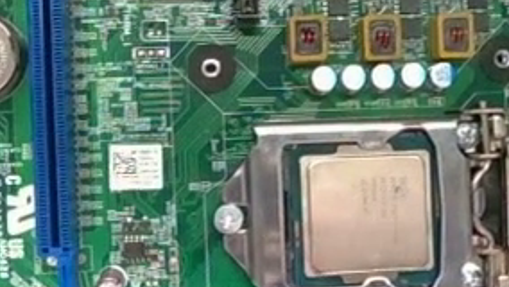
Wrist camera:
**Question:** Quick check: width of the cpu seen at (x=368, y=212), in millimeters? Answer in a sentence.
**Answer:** For the cpu seen at (x=368, y=212), the width is 33 mm.

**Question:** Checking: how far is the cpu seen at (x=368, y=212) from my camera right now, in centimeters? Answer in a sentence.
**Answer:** The estimated depth of the cpu seen at (x=368, y=212) from the camera is 17.6 cm.

